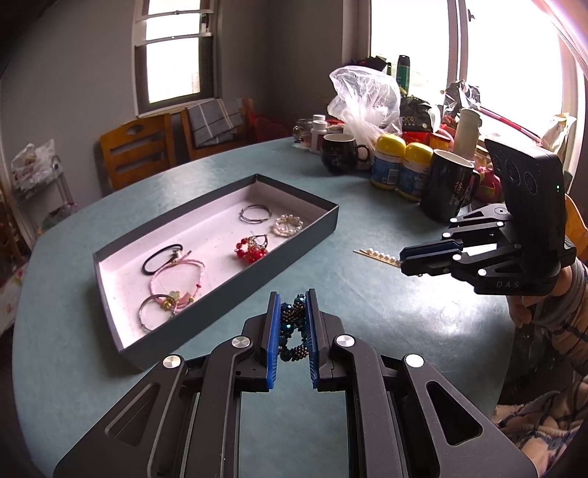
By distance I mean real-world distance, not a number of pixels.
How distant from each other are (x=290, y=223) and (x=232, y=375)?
0.273 metres

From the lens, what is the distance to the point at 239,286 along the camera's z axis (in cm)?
20.3

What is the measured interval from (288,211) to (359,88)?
36.6 centimetres

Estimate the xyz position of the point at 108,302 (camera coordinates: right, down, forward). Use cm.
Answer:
(-20.8, 6.6, 18.3)

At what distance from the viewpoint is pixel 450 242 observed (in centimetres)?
16.2

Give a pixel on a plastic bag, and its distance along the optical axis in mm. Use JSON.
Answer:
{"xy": [364, 99], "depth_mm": 440}

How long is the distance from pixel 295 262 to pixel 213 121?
1097mm

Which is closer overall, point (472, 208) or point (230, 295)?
point (230, 295)

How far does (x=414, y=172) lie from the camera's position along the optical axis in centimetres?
36.4

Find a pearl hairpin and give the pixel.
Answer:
(378,254)

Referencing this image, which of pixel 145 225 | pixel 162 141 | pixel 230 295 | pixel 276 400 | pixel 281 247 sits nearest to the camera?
pixel 276 400

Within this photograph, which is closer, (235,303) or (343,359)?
(343,359)

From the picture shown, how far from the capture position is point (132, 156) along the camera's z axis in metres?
0.903

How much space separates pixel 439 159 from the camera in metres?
0.294

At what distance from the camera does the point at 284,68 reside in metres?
1.106

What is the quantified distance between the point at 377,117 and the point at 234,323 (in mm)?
527

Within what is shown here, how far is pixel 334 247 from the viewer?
289 millimetres

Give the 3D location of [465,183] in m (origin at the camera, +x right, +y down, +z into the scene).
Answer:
(0.283, -0.099, 0.286)

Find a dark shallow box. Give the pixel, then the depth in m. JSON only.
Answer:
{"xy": [235, 283], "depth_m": 0.195}

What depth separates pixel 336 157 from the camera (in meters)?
0.456
